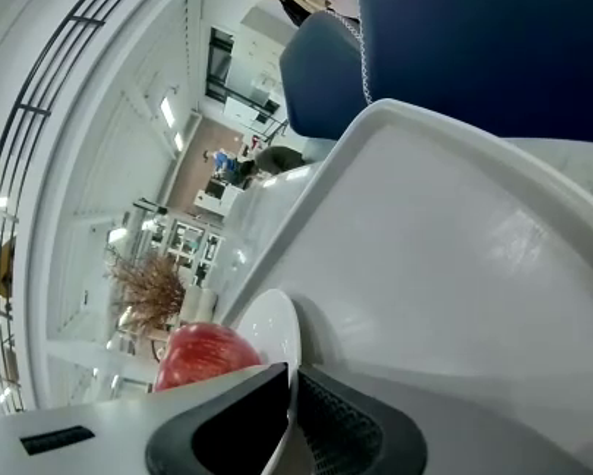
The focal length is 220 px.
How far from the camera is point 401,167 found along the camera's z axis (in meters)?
0.11

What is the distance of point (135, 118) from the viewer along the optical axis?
2883 millimetres

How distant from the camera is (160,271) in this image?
1.475 feet

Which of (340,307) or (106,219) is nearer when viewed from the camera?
(340,307)

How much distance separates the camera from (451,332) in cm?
6.5

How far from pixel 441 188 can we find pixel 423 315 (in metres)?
0.06

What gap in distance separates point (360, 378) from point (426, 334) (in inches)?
1.54

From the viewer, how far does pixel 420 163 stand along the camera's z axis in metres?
0.10

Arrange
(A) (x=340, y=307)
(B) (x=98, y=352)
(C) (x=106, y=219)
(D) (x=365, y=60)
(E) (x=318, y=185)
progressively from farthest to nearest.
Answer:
(C) (x=106, y=219) → (B) (x=98, y=352) → (D) (x=365, y=60) → (E) (x=318, y=185) → (A) (x=340, y=307)

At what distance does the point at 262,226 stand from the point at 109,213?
13.837 ft

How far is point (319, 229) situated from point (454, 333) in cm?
11.4

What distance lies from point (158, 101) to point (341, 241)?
4814 mm

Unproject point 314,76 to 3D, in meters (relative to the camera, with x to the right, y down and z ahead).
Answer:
(0.042, -0.385, 0.474)

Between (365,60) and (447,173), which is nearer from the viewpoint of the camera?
(447,173)

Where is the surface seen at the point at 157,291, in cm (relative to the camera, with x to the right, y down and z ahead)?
(-31.3, 11.6, 43.8)

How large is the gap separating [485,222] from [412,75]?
0.991 ft

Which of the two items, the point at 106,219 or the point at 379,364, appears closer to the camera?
the point at 379,364

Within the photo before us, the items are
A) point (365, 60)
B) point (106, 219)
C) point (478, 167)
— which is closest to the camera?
point (478, 167)

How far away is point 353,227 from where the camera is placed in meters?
0.13

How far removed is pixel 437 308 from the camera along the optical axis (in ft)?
0.24

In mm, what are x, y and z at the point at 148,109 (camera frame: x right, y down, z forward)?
(-2396, -2152, 3000)

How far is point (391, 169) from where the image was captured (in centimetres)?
11.7

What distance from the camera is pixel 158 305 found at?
443 millimetres
